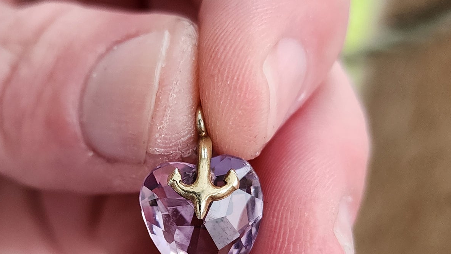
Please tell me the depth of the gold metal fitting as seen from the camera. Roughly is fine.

The distance from the camera to the gold metal fitting is 4 inches.

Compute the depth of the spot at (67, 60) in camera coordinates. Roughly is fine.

The estimated depth of the spot at (67, 60) from the camera is 4 inches.

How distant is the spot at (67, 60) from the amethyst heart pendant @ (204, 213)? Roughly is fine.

From the amethyst heart pendant @ (204, 213) to the spot at (67, 60) it is 1 inch.

